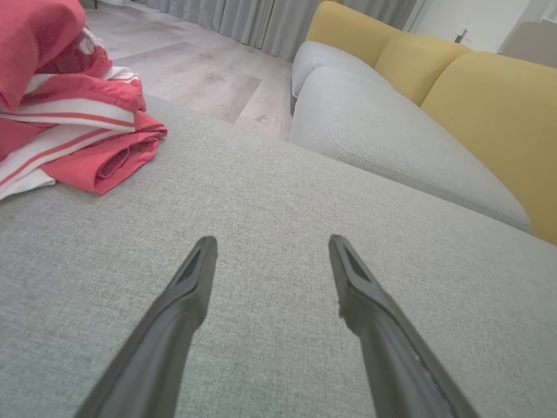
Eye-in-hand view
(1) Depth estimate for pixel (205, 30), please. No need to be exact.
Solution: 3.09 meters from the camera.
(2) In this image, is pixel (277, 242) over 0.09 meters away from the camera? True or false?
Solution: true
(3) From this vantage point, how far off is pixel (376, 102)? No need to be exact.
Solution: About 0.91 meters from the camera.
(4) Which sits in front relative to the camera, pixel (60, 397) or pixel (82, 320)?
Solution: Pixel (60, 397).
(5) I want to know how far pixel (244, 75) is from the camera. No need to be exact.
Solution: Approximately 2.11 meters.
(6) What's the depth of pixel (325, 22) in this frame? No need to be exact.
Solution: It's roughly 2.48 meters from the lens.
(7) what is distance between pixel (205, 30) and pixel (244, 75)
No need to be exact.
Solution: roughly 1.47 meters
(8) Can you measure pixel (277, 242) to pixel (325, 22)? No need to be exact.
Solution: Best guess: 2.82 meters.
